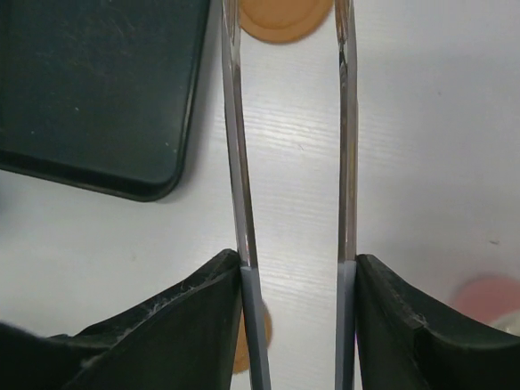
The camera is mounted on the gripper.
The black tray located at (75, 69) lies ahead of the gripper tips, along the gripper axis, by 25 cm.
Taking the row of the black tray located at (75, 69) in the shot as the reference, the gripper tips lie below it.
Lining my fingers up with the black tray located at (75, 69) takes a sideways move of 21 cm left.
